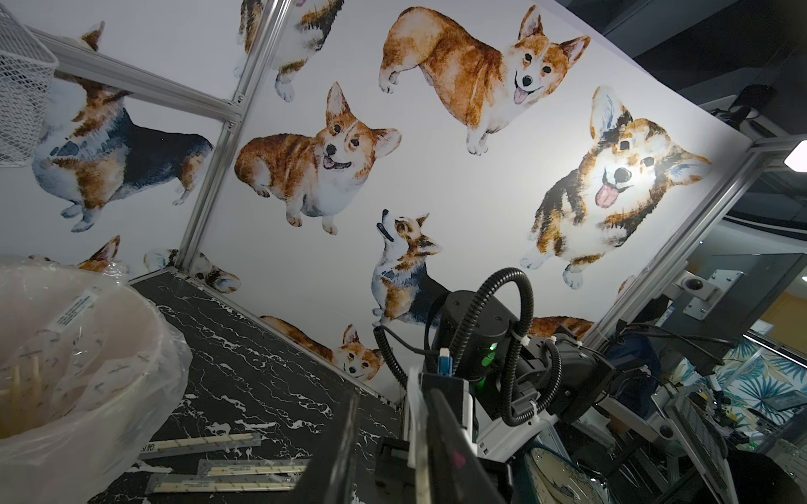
Question: How far do I shift left or right to line up with the packaging at (107, 329)?
a. 31 centimetres to the left
b. 31 centimetres to the right
Answer: a.

Question: Along the gripper's pointing direction, how far is the fingertip plane from the packaging at (107, 329)?
a. 35 centimetres
b. 74 centimetres
c. 17 centimetres
d. 156 centimetres
Answer: c.

